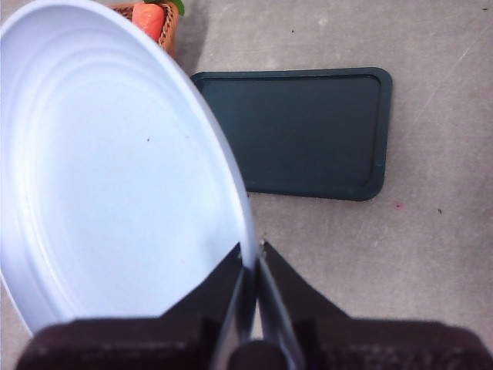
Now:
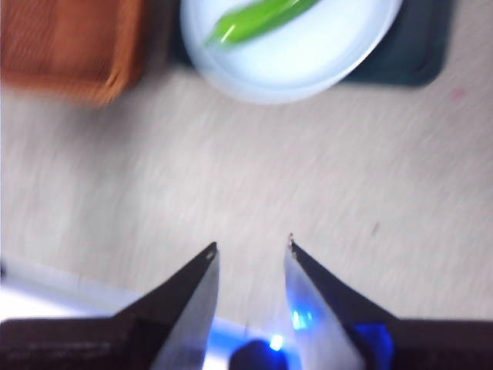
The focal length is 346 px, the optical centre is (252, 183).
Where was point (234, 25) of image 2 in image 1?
hidden
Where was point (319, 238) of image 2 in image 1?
hidden
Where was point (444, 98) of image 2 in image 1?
[387, 207]
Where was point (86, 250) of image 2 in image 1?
hidden
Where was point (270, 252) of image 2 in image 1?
hidden
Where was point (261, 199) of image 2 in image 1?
hidden
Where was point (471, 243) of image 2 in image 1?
hidden
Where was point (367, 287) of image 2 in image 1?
out of view
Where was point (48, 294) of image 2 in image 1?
out of view
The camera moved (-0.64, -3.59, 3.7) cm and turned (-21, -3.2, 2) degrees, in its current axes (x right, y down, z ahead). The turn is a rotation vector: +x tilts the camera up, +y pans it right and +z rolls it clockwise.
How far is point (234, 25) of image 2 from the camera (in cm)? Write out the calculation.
Same point in image 1: hidden, so can't triangulate
Depth by eye ≈ 31.7 cm
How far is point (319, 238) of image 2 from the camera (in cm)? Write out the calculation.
Same point in image 1: hidden, so can't triangulate
Depth by eye ≈ 32.8 cm
